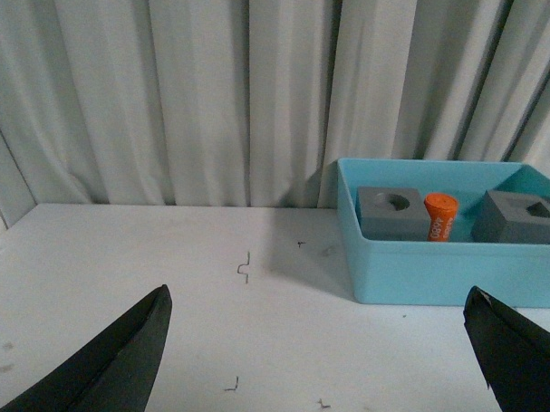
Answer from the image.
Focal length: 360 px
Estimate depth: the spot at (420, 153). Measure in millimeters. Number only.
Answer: 609
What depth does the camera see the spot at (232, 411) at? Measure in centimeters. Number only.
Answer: 34
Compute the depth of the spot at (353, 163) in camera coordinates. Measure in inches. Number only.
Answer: 23
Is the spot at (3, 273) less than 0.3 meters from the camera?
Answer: No
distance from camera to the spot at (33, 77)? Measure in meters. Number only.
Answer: 0.53
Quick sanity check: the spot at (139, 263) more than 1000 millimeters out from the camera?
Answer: No
